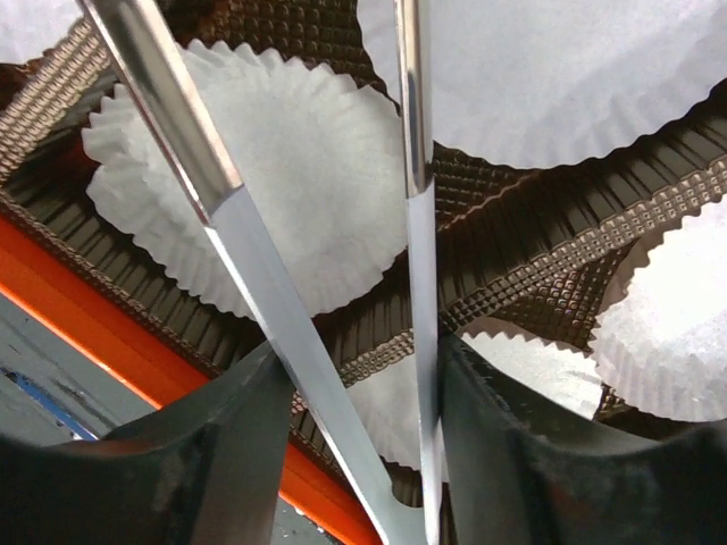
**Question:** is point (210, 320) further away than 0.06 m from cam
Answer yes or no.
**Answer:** yes

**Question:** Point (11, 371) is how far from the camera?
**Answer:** Roughly 0.213 m from the viewpoint.

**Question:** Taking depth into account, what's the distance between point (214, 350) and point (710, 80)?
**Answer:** It's about 0.155 m.

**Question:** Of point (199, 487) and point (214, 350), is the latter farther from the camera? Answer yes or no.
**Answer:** yes

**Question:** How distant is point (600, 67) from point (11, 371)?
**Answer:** I get 0.250 m.

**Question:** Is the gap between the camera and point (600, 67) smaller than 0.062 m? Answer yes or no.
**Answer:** no

